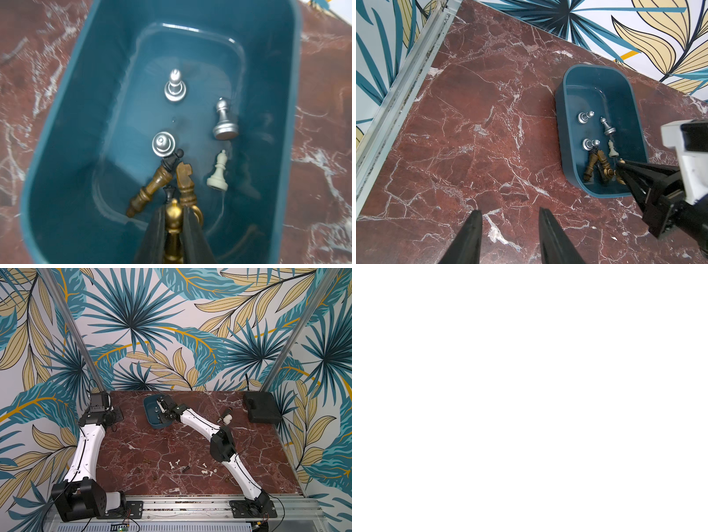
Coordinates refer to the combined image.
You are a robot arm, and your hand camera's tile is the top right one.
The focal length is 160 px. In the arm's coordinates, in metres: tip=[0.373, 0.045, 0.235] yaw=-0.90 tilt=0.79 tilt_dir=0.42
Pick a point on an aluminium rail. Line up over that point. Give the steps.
Aluminium rail: pixel (387, 113)
Spot straight below the gripper: (483, 189)
Offset right in the picture ≈ -0.198 m
Offset up in the picture ≈ 0.140 m
Picture right, in the arm's axes = (cos(yaw), sin(yaw)) = (cos(-0.90), sin(-0.90)) = (0.622, -0.783)
Picture up, in the arm's axes = (-sin(yaw), cos(yaw)) = (0.783, 0.622)
Move = offset right × picture right + offset up × picture up = -0.198 × (0.622, -0.783) + 0.140 × (0.783, 0.622) = (-0.014, 0.242) m
Goal = tip + move = (0.373, 0.045) + (-0.014, 0.242) = (0.359, 0.287) m
Length of the move = √((-0.014)² + 0.242²) = 0.242 m
Lined up to begin with (within 0.02 m)? 0.242 ≥ 0.02, so no
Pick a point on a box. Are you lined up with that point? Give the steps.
Box: pixel (559, 122)
Spot straight below the gripper: (483, 189)
Offset right in the picture ≈ 0.153 m
Offset up in the picture ≈ 0.122 m
Picture right, in the arm's axes = (cos(yaw), sin(yaw)) = (cos(-0.90), sin(-0.90)) = (0.622, -0.783)
Picture up, in the arm's axes = (-sin(yaw), cos(yaw)) = (0.783, 0.622)
Move = offset right × picture right + offset up × picture up = 0.153 × (0.622, -0.783) + 0.122 × (0.783, 0.622) = (0.191, -0.044) m
Goal = tip + move = (0.373, 0.045) + (0.191, -0.044) = (0.564, 0.001) m
Length of the move = √(0.191² + (-0.044)²) = 0.196 m
Lined up (within 0.02 m)? 0.196 ≥ 0.02, so no
